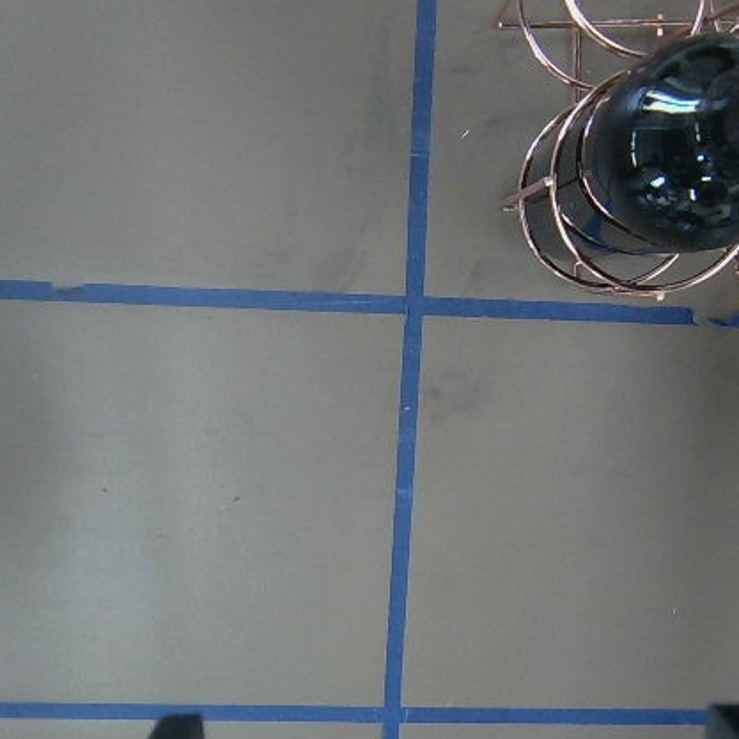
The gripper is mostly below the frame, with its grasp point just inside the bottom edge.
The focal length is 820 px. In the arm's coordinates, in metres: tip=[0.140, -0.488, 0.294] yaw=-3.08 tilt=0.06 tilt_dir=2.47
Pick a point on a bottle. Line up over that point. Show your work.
Bottle: at (693, 151)
Spot straight below the gripper: (387, 460)
Offset right in the picture ≈ 0.091 m
Offset up in the picture ≈ 0.130 m
Picture right, in the arm's axes = (cos(yaw), sin(yaw)) = (cos(-3.08), sin(-3.08)) = (-0.998, -0.062)
Picture up, in the arm's axes = (-sin(yaw), cos(yaw)) = (0.062, -0.998)
Move = offset right · picture right + offset up · picture up = 0.091 · (-0.998, -0.062) + 0.130 · (0.062, -0.998) = (-0.083, -0.135) m
Goal = tip + move = (0.140, -0.488) + (-0.083, -0.135) = (0.057, -0.623) m
Length of the move = √((-0.083)² + (-0.135)²) = 0.158 m
Lined up already (within 0.02 m)? 0.158 ≥ 0.02, so no
